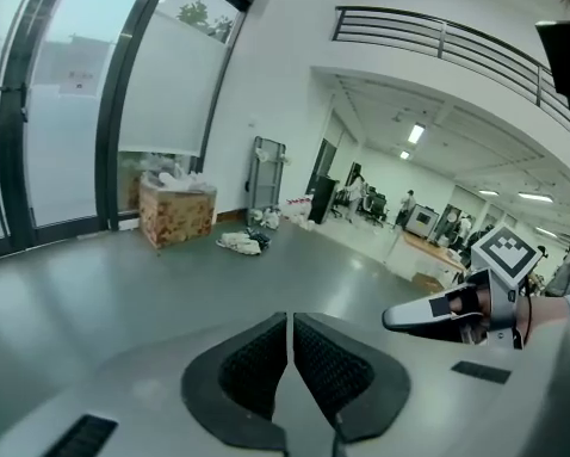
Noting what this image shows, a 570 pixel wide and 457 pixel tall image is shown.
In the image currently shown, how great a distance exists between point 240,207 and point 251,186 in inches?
12.95

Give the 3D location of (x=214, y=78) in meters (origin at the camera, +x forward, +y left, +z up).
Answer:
(1.453, 0.728, 1.519)

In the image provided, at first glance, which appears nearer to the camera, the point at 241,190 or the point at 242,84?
the point at 242,84

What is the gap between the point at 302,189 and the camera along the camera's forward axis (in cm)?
353.8

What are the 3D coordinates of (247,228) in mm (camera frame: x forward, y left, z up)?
(2134, 448, 0)

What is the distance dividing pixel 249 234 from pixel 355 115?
4.496 metres

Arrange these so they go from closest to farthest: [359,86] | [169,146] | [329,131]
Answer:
[169,146], [359,86], [329,131]

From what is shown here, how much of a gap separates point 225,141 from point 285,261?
4.631ft

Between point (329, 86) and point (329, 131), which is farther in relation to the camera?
point (329, 131)

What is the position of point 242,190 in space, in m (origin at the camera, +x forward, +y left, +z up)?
(2.212, 0.531, 0.479)

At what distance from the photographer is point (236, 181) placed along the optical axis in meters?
2.071

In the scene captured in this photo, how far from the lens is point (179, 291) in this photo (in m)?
1.041

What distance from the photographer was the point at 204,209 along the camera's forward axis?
1.611 m

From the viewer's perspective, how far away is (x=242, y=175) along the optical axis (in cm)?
209.9

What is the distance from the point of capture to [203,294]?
3.590 ft

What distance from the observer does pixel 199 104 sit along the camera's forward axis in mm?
1499

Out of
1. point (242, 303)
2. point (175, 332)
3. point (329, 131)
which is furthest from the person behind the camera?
point (329, 131)

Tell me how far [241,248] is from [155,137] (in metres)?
1.295

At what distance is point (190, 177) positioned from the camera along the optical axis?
57.39 inches

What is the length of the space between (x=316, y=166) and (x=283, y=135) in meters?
2.172

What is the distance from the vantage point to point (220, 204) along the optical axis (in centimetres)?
201.9

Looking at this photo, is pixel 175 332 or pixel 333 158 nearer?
pixel 175 332

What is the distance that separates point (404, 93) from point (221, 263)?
3571mm
